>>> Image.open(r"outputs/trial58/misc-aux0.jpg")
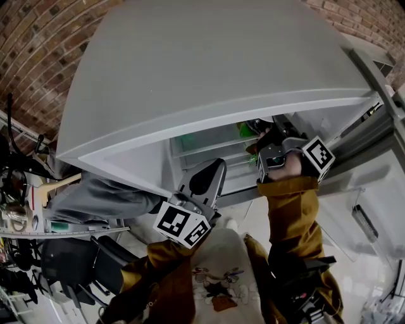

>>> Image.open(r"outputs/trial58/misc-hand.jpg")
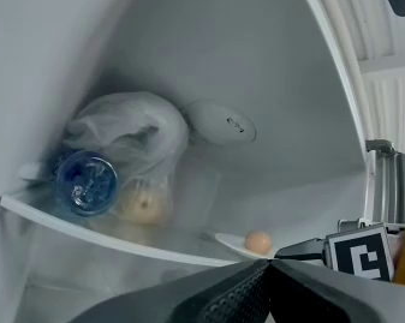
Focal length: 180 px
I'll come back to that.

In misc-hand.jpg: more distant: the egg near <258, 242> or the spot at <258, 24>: The egg near <258, 242>
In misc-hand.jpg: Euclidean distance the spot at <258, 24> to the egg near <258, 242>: 293 millimetres
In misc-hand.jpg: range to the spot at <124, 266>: 400 millimetres
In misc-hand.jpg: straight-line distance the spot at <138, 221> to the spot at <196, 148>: 202 millimetres
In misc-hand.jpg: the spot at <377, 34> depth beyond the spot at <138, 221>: 487 millimetres
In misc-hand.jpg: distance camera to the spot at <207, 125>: 305 millimetres
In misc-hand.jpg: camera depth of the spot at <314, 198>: 304 millimetres
